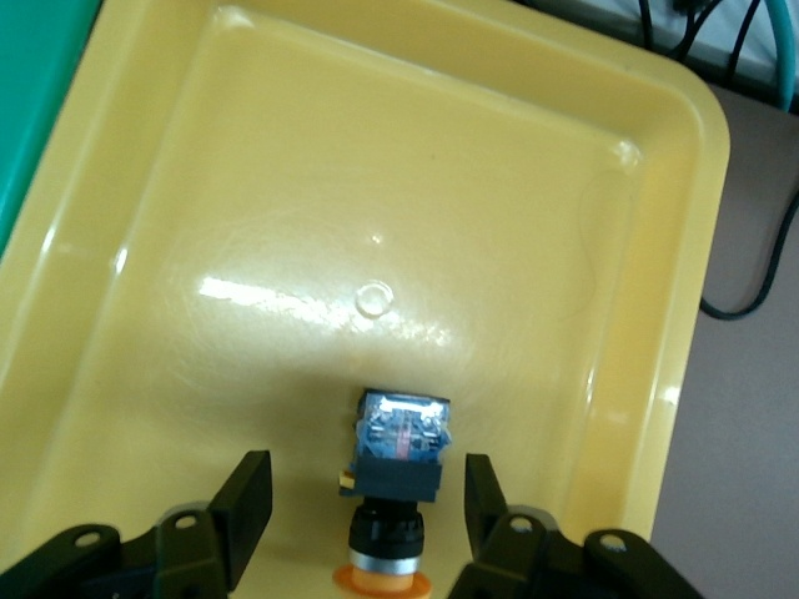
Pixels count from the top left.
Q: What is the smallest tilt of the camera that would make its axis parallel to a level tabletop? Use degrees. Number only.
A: 77
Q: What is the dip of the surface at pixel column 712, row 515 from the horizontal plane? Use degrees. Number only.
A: 0
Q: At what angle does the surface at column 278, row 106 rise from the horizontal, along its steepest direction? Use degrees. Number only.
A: 4
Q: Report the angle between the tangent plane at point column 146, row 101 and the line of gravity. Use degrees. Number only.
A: 26
